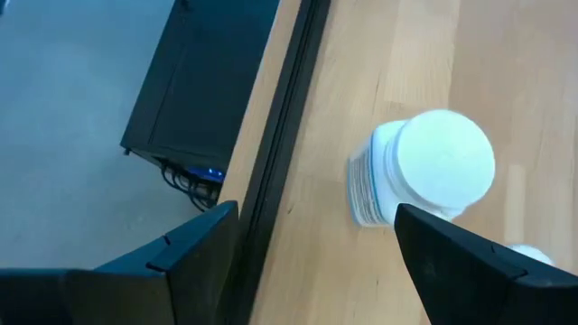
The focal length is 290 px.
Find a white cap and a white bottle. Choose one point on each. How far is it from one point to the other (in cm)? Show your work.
White cap: pixel (446, 162), depth ≈ 10.8 cm
White bottle: pixel (422, 165), depth ≈ 10.7 cm
Gap in the image plane ≈ 1.0 cm
Depth gap = 10.8 - 10.7 = 0.1 cm
Total distance = √(gap in the image plane² + depth gap²) = √(1.0² + 0.1²) = 1.0 cm
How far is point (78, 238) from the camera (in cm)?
93.4
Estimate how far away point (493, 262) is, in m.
0.062
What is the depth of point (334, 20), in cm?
21.8
